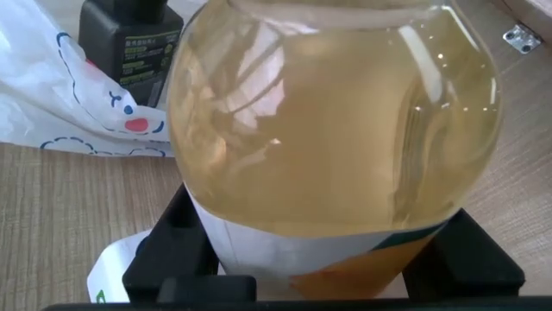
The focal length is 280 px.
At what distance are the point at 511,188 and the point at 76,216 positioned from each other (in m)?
0.408

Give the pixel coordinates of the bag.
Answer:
(52, 95)

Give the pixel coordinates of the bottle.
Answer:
(328, 121)

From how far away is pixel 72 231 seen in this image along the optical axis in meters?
0.179

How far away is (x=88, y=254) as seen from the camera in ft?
0.578

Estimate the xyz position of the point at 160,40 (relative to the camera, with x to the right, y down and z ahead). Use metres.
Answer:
(-0.083, -0.083, 0.203)

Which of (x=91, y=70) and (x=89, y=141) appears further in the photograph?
(x=89, y=141)

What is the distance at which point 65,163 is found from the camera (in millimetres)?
202

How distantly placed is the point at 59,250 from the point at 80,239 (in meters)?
0.012

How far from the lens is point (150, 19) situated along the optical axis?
0.188 m

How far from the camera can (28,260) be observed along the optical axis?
16.0cm

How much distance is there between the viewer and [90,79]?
0.525ft

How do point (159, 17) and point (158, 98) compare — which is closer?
point (159, 17)

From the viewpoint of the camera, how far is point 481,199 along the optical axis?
32.3 cm

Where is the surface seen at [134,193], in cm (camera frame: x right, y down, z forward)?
(-10.9, 3.0, 21.6)

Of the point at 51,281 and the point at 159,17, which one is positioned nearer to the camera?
the point at 51,281

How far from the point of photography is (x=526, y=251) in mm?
292

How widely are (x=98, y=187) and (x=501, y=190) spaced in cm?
39.6
